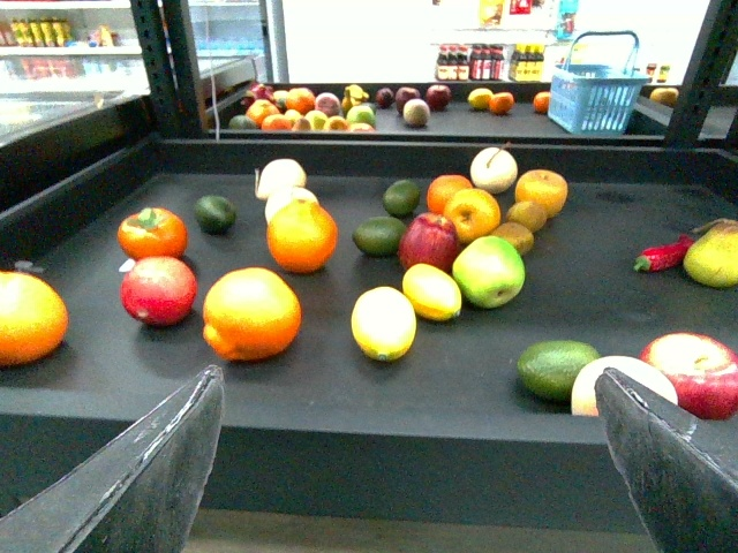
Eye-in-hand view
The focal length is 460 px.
How far are the gripper fingertips from the red apple at 710,386 in inches? Leave out the unit.
=> 15.8
